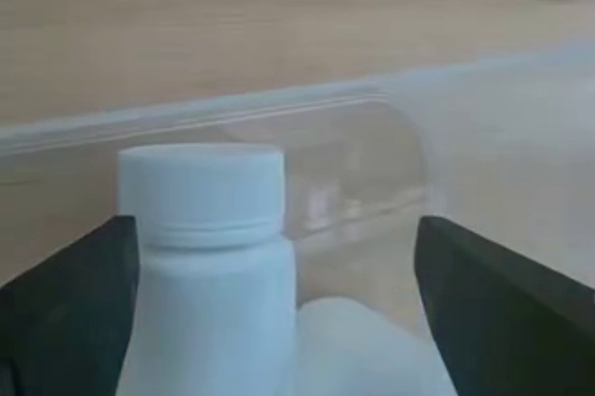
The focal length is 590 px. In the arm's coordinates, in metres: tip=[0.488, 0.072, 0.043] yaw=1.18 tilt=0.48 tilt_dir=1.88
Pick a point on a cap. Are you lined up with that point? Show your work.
Cap: at (203, 188)
Going straight down, the gripper lands at: (253, 246)
Offset right in the picture ~ -0.010 m
Offset up in the picture ~ 0.012 m
Picture right, in the arm's axes = (cos(yaw), sin(yaw)) = (cos(1.18), sin(1.18)) = (0.381, 0.925)
Picture up, in the arm's axes = (-sin(yaw), cos(yaw)) = (-0.925, 0.381)
Move = offset right * picture right + offset up * picture up = -0.010 * (0.381, 0.925) + 0.012 * (-0.925, 0.381) = (-0.015, -0.005) m
Target = tip + move = (0.488, 0.072) + (-0.015, -0.005) = (0.473, 0.067) m
Length of the move = sqrt((-0.015)**2 + (-0.005)**2) = 0.016 m
Lined up (within 0.02 m)? 0.016 < 0.02, so yes
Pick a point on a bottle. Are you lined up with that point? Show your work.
Bottle: at (207, 378)
Going straight down, the gripper lands at: (253, 246)
Offset right in the picture ~ -0.009 m
Offset up in the picture ~ -0.025 m
Picture right, in the arm's axes = (cos(yaw), sin(yaw)) = (cos(1.18), sin(1.18)) = (0.381, 0.925)
Picture up, in the arm's axes = (-sin(yaw), cos(yaw)) = (-0.925, 0.381)
Move = offset right * picture right + offset up * picture up = -0.009 * (0.381, 0.925) + (-0.025) * (-0.925, 0.381) = (0.020, -0.018) m
Target = tip + move = (0.488, 0.072) + (0.020, -0.018) = (0.508, 0.054) m
Length of the move = sqrt(0.020**2 + (-0.018)**2) = 0.027 m
Lined up (within 0.02 m)? 0.027 >= 0.02, so no
